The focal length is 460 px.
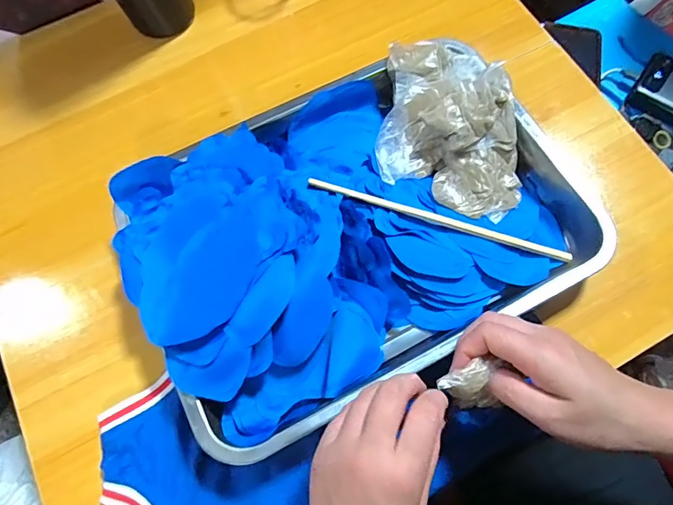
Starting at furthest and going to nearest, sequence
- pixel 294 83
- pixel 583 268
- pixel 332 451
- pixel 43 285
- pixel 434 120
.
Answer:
pixel 294 83
pixel 43 285
pixel 434 120
pixel 583 268
pixel 332 451

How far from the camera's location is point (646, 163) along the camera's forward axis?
0.422 meters

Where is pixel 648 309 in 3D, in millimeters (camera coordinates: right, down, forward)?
(269, 49, 370)

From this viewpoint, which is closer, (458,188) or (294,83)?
(458,188)

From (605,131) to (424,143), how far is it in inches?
7.45

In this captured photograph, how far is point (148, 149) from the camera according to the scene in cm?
51.2

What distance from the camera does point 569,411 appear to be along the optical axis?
252mm

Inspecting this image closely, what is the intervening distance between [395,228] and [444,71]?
17.2 centimetres

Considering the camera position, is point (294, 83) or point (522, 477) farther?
point (294, 83)

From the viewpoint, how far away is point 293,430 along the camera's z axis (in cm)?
32.9

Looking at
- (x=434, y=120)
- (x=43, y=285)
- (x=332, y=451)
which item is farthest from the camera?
(x=43, y=285)

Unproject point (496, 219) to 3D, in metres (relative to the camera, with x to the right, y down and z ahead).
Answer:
(0.143, -0.029, 0.399)

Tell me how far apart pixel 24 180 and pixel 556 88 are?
1.816ft

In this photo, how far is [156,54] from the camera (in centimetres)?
55.7

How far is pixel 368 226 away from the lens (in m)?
0.379

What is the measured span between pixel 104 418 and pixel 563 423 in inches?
13.74

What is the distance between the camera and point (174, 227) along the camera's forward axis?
1.296 feet

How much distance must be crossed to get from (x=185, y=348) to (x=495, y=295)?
248mm

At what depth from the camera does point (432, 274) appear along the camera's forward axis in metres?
0.376

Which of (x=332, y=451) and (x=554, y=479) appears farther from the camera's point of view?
(x=554, y=479)

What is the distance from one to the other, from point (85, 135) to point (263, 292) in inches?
12.38

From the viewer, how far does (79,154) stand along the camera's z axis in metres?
0.512

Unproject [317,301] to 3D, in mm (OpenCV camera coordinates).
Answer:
(-13, 37, 355)
